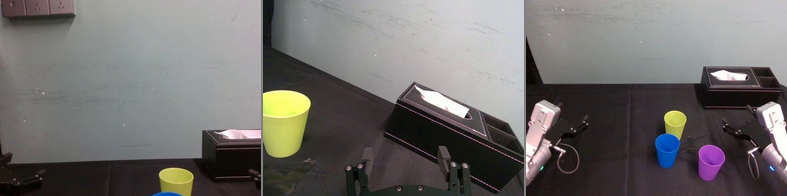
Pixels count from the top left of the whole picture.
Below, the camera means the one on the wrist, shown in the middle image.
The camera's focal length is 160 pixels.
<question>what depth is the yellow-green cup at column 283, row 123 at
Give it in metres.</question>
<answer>roughly 0.193 metres</answer>
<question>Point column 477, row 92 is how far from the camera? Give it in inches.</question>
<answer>roughly 24.7 inches</answer>
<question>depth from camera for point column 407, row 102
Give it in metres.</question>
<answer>roughly 0.293 metres</answer>
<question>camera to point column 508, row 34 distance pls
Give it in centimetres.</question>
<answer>roughly 52.9 centimetres</answer>
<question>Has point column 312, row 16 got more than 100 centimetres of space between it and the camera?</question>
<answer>no</answer>
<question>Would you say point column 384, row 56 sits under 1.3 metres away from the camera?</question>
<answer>yes</answer>
